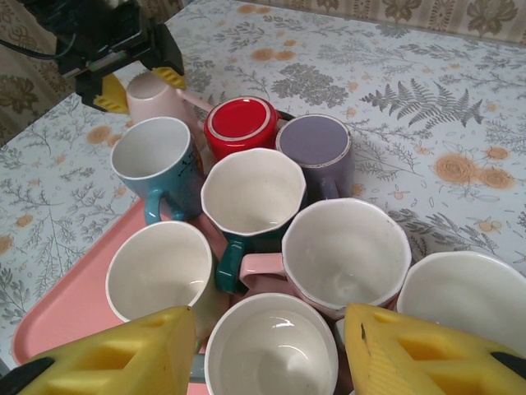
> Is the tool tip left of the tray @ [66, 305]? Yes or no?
No
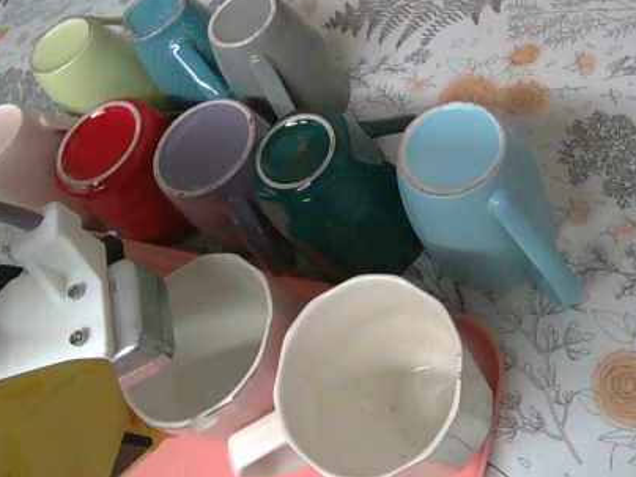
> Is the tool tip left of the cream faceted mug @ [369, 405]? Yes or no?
No
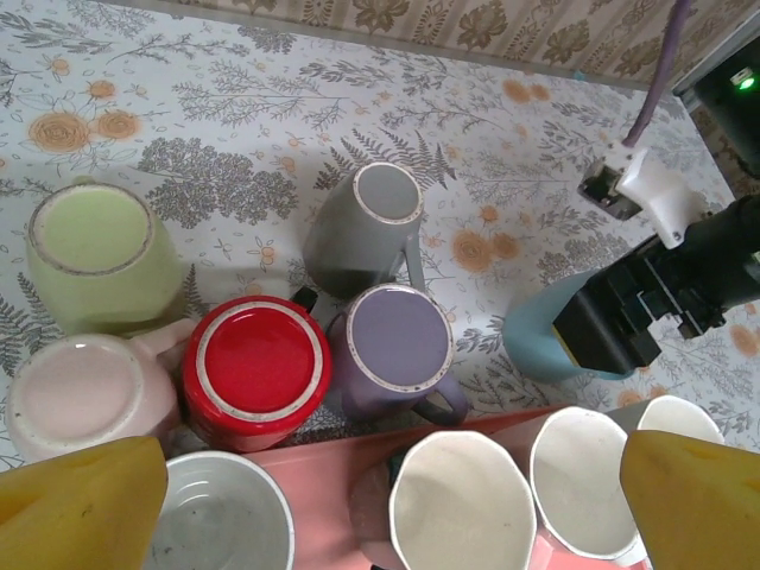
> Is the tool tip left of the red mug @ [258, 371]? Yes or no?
No
